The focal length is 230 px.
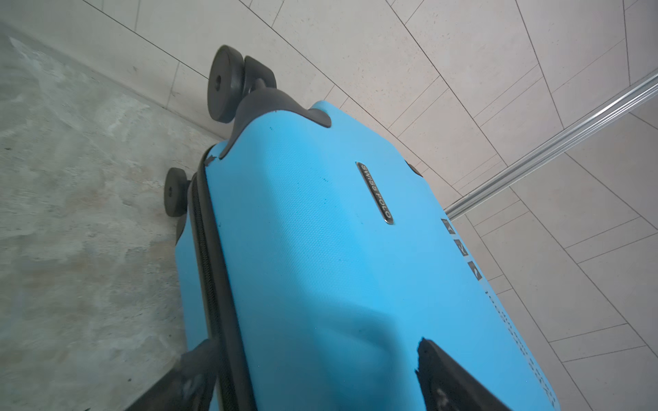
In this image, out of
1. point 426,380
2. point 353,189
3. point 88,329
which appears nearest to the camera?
point 426,380

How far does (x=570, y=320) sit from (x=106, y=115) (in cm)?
95.9

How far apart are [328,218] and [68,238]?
0.878ft

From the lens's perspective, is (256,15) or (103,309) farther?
(256,15)

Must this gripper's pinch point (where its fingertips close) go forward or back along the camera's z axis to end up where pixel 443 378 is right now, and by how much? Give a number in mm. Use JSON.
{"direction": "back", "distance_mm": 19}

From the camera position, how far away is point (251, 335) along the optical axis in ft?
0.40

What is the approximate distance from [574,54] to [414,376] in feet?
2.31

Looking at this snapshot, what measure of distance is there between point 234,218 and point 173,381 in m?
0.09

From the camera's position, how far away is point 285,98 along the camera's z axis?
173 mm

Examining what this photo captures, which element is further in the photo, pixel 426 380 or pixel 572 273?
pixel 572 273

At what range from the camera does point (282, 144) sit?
14.5 cm

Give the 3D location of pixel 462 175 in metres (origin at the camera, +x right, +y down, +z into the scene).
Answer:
(0.425, -0.115, 0.679)

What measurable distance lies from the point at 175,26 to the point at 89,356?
0.42 meters

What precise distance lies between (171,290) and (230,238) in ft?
0.53

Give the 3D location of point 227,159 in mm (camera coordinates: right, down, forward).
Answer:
(-67, -40, 168)

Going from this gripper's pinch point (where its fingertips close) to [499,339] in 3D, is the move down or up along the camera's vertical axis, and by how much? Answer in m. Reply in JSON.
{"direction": "down", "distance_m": 0.052}

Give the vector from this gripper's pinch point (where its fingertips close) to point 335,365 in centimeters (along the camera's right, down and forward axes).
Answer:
(0.8, 0.7, 0.2)

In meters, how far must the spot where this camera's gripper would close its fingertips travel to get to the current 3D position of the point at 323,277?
0.03

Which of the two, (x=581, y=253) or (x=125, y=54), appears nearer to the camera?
(x=125, y=54)

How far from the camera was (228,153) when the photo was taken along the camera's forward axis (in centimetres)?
16.8

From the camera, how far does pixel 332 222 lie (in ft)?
0.42

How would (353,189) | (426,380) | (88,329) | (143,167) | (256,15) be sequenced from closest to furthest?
(426,380) → (353,189) → (88,329) → (143,167) → (256,15)

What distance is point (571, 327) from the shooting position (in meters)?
0.52

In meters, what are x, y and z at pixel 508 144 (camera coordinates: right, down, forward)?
(0.508, -0.183, 0.612)

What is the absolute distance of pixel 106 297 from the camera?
0.22 meters

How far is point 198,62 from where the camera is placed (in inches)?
15.35

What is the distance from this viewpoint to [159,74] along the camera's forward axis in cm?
39.3
